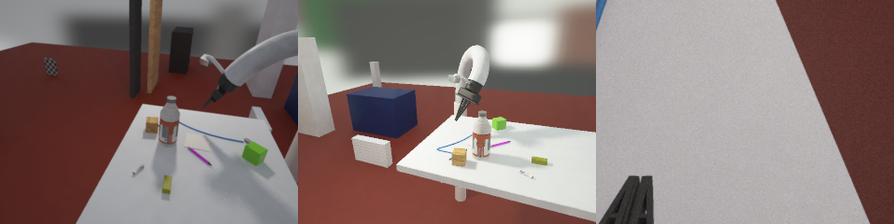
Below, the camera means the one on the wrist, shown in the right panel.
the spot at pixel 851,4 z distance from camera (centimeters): 120.8
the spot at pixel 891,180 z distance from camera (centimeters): 119.9
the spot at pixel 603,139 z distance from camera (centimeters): 24.5
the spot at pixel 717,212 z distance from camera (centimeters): 26.1
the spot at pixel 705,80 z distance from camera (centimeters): 26.5
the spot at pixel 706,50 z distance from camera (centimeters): 26.6
